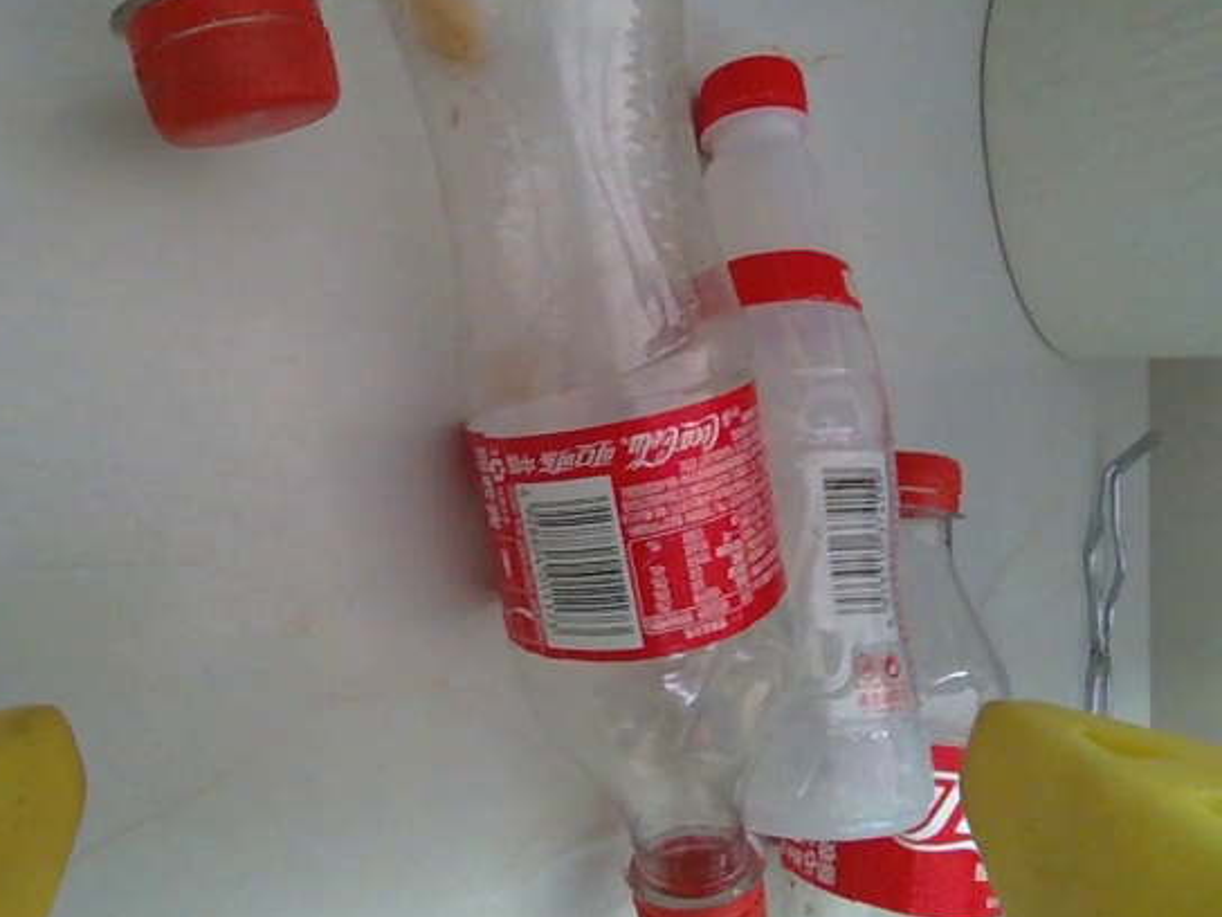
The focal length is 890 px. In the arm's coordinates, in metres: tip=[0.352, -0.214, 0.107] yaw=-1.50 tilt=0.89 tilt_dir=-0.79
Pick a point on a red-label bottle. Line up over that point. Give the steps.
Red-label bottle: pixel (627, 524)
Where the gripper would land: (185, 649)
Gap right in the image ≈ 0.058 m
Gap up in the image ≈ 0.022 m
Image right, in the arm's axes = (cos(yaw), sin(yaw)) = (cos(-1.50), sin(-1.50)) = (0.071, -0.997)
Image up, in the arm's axes = (-sin(yaw), cos(yaw)) = (0.997, 0.071)
Move = gap right · image right + gap up · image up = 0.058 · (0.071, -0.997) + 0.022 · (0.997, 0.071) = (0.026, -0.056) m
Goal = tip + move = (0.352, -0.214) + (0.026, -0.056) = (0.378, -0.270) m
Distance to move = √(0.026² + (-0.056)²) = 0.062 m
Lined up before moving (within 0.02 m)? 0.062 ≥ 0.02, so no
